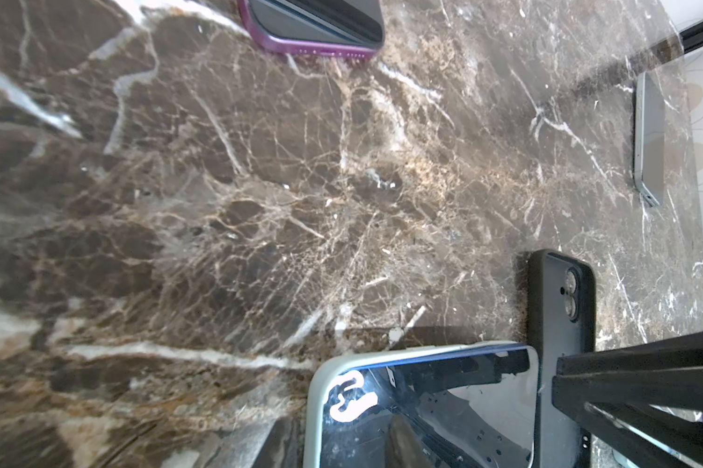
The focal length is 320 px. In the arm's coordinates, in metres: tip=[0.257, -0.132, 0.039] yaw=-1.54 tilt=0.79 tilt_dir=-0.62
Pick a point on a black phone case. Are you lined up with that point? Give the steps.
Black phone case: pixel (560, 336)
Going straight down, the gripper lands at: (299, 413)
Error right in the picture ~ 0.210 m
Error up in the picture ~ 0.015 m
Picture right, in the arm's axes = (cos(yaw), sin(yaw)) = (cos(-1.54), sin(-1.54)) = (0.031, -1.000)
Picture up, in the arm's axes = (-sin(yaw), cos(yaw)) = (1.000, 0.031)
Move = error right * picture right + error up * picture up = 0.210 * (0.031, -1.000) + 0.015 * (1.000, 0.031) = (0.022, -0.210) m
New position = tip + move = (0.257, -0.132) + (0.022, -0.210) = (0.279, -0.342) m
Length of the move = sqrt(0.022**2 + (-0.210)**2) = 0.211 m
Lined up (within 0.02 m)? 0.211 >= 0.02, so no
